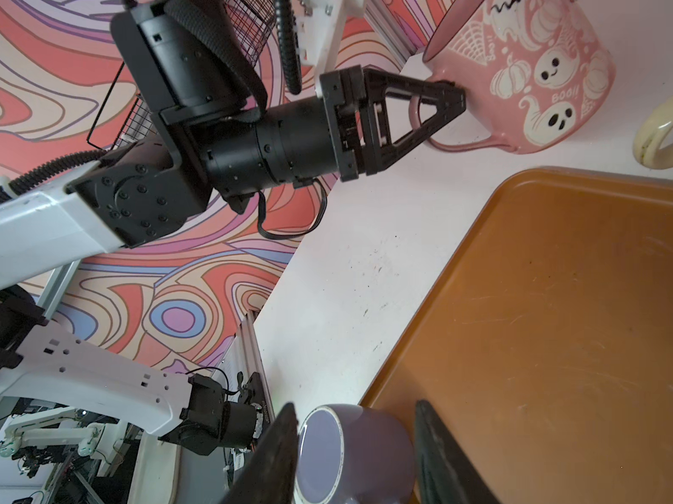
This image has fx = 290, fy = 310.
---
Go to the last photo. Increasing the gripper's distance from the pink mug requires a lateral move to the left.
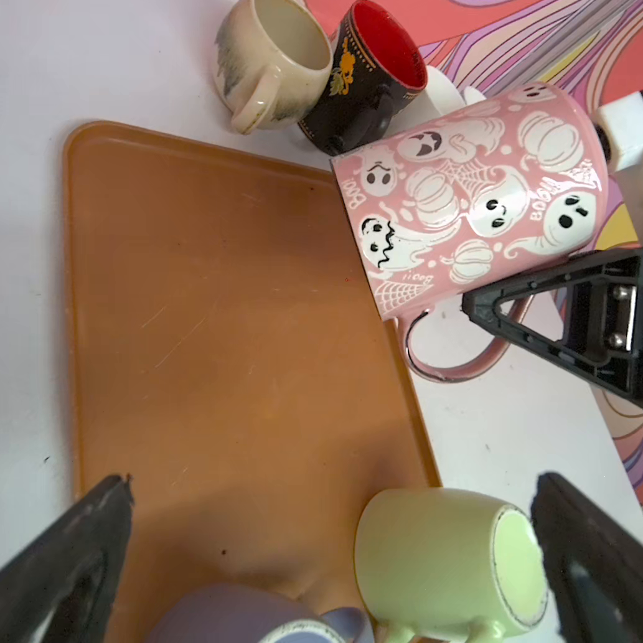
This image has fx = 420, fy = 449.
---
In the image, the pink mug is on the right.
